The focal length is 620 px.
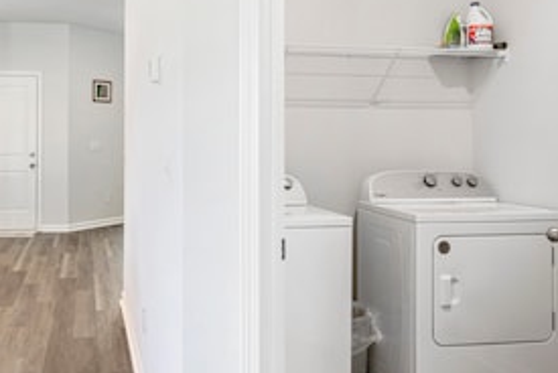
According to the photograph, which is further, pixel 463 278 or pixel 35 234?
pixel 35 234

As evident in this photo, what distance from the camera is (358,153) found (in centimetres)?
333

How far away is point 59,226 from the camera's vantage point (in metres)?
7.74

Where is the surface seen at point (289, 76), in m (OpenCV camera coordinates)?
(0.05, -0.59, 3.22)

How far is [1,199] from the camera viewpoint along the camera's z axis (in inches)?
297

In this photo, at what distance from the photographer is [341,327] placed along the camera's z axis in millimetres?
2656

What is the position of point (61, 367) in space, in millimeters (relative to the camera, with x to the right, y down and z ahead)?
(-1157, 953, 3266)

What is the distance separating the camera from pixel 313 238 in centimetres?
260

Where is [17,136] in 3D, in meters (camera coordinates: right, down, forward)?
(-3.32, -0.64, 7.57)

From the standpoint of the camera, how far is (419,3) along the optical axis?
335 centimetres

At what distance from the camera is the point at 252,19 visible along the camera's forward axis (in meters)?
1.43

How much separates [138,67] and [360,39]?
3.86ft

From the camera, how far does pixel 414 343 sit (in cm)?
278

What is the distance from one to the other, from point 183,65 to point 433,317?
169 centimetres

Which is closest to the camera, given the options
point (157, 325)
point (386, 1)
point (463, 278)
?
point (157, 325)

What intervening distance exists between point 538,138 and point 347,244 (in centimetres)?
111

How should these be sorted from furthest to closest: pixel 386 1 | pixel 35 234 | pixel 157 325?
pixel 35 234, pixel 386 1, pixel 157 325

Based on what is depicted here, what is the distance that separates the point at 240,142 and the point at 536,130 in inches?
79.4

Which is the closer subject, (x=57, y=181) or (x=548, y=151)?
(x=548, y=151)

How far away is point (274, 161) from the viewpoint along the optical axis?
58.5 inches

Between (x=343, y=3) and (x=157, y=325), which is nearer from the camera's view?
(x=157, y=325)

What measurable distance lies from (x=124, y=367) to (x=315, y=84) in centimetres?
181

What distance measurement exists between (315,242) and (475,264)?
2.44ft
